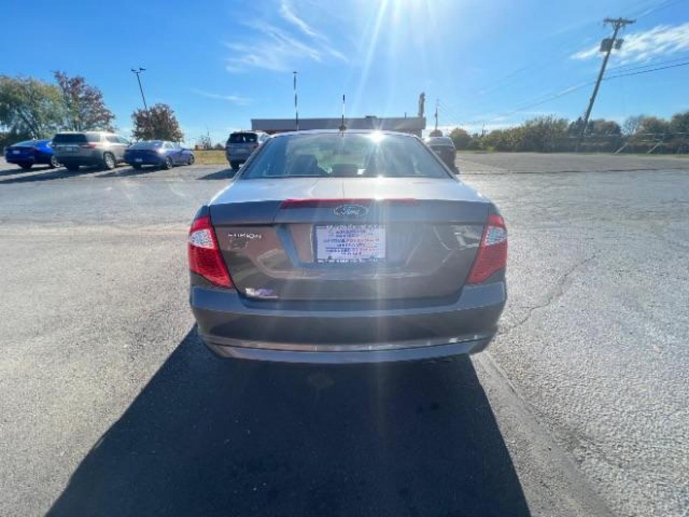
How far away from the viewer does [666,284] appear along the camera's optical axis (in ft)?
12.3

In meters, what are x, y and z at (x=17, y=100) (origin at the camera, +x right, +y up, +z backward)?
(-41.60, 20.06, -42.69)

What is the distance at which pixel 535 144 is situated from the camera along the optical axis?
54000mm

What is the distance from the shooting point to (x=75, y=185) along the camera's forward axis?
39.5 ft

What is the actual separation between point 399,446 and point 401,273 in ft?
3.15

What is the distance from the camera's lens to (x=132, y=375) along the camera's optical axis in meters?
2.39

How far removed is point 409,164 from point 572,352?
1923 mm

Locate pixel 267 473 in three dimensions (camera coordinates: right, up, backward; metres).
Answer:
(-0.38, -1.07, -1.68)

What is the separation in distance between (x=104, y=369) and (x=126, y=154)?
17086 millimetres

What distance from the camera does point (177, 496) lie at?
1564 millimetres

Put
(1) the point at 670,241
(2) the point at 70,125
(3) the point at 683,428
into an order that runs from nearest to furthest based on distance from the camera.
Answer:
1. (3) the point at 683,428
2. (1) the point at 670,241
3. (2) the point at 70,125

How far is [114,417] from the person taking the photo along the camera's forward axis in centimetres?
203

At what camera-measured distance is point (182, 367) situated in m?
2.47

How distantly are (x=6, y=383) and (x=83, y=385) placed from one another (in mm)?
547

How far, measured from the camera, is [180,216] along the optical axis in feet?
23.9

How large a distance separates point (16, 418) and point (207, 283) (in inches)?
60.5

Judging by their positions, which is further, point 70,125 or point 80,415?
point 70,125

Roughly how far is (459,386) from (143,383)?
216 centimetres

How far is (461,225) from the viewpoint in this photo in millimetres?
1708

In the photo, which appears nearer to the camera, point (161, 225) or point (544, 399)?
point (544, 399)

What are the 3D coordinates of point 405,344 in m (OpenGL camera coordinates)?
(0.31, -0.44, -1.71)

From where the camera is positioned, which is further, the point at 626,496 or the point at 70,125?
the point at 70,125

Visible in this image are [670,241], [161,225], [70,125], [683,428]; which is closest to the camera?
[683,428]
